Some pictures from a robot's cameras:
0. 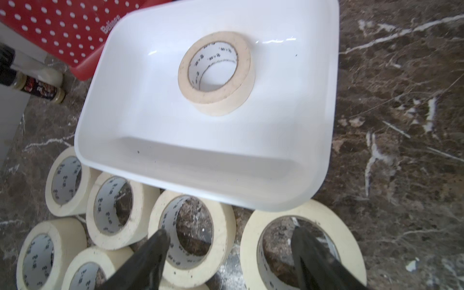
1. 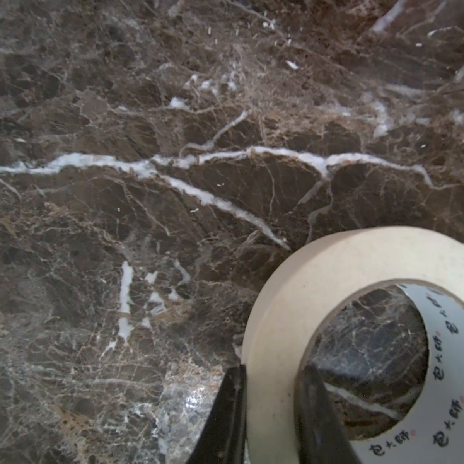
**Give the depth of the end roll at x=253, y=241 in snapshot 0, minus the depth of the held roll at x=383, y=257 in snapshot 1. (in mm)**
83 mm

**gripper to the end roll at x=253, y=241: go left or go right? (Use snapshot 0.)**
right

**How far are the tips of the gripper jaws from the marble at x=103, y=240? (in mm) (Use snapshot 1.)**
approximately 117 mm

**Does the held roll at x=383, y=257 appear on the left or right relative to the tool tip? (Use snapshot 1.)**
right

